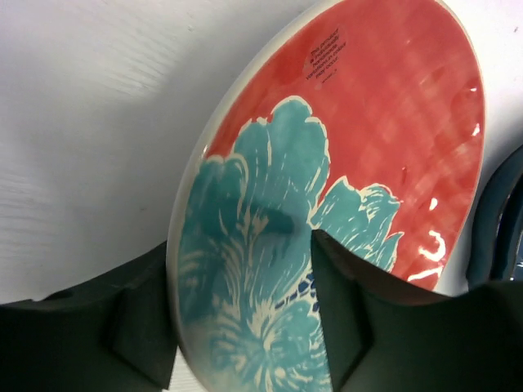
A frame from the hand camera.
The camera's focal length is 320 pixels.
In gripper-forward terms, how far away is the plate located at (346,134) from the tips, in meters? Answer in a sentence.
The forward offset of the plate located at (346,134) from the gripper's fingertips along the gripper's axis is 0.040 m.
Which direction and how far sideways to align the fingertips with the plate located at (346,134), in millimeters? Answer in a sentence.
Measured left/right from the fingertips, the plate located at (346,134) sits 46 mm right.
